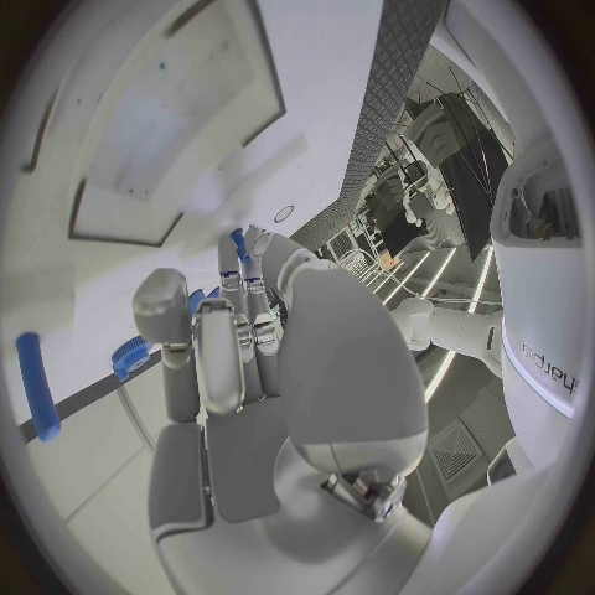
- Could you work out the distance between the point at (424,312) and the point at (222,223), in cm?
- 48.2 cm
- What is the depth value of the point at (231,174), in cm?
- 7.4 cm
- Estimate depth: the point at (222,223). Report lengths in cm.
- 10.6 cm
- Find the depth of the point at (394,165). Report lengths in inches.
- 52.9 in
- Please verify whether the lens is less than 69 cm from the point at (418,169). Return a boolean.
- False
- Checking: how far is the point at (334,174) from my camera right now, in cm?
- 15.3 cm
